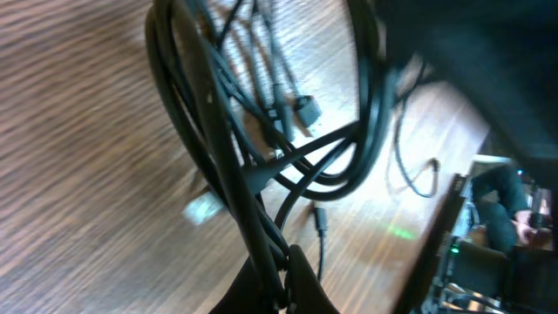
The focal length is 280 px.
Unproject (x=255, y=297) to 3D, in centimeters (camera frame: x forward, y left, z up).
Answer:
(6.0, 0.5, -3.0)

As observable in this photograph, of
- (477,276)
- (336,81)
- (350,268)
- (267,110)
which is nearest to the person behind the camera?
(267,110)

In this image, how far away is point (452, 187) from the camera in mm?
462

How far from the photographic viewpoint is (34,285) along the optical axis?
0.10 m

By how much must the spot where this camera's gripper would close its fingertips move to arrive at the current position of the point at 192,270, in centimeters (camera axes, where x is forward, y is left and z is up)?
(5.0, 4.4, -2.4)

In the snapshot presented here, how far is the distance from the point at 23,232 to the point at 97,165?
3.1cm

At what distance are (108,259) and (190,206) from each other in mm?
40

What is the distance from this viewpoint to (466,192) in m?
0.45

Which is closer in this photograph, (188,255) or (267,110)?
(188,255)

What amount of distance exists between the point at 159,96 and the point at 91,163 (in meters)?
0.04

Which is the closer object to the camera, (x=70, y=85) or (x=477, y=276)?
(x=70, y=85)

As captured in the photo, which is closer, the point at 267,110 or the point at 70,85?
the point at 70,85

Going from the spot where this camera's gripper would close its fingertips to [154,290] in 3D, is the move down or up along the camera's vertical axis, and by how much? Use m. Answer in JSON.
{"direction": "down", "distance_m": 0.029}

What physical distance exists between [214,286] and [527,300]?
371 millimetres

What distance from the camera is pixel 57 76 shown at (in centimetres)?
9.7

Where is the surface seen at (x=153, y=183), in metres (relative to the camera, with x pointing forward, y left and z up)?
(0.125, 0.056, -0.011)

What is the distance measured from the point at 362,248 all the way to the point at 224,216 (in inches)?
6.74

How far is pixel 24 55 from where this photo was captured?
0.298 ft

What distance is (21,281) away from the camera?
9.8 cm

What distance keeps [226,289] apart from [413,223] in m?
0.29

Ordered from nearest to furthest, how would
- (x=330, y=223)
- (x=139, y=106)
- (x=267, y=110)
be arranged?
(x=139, y=106)
(x=267, y=110)
(x=330, y=223)

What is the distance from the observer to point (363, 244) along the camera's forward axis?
27.2cm

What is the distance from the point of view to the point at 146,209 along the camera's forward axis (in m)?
0.12

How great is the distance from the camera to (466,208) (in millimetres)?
437

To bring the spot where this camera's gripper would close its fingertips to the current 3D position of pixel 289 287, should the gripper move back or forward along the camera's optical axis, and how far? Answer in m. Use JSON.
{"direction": "back", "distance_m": 0.030}

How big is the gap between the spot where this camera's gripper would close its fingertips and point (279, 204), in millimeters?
87

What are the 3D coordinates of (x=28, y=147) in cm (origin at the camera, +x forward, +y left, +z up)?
(9.4, 8.5, 0.3)
